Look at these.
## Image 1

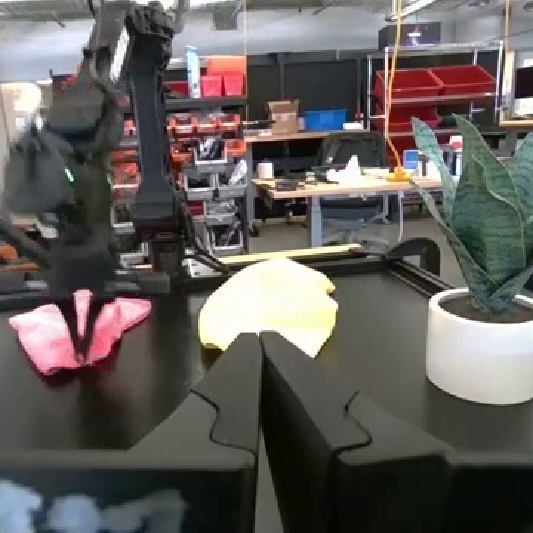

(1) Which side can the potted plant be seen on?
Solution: Right.
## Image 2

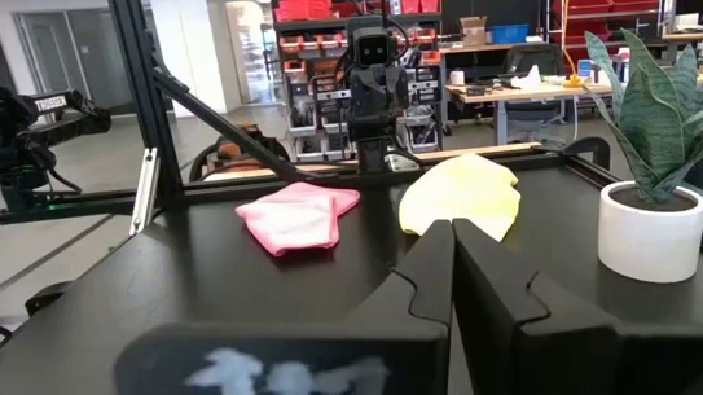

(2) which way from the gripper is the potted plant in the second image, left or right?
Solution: Right.
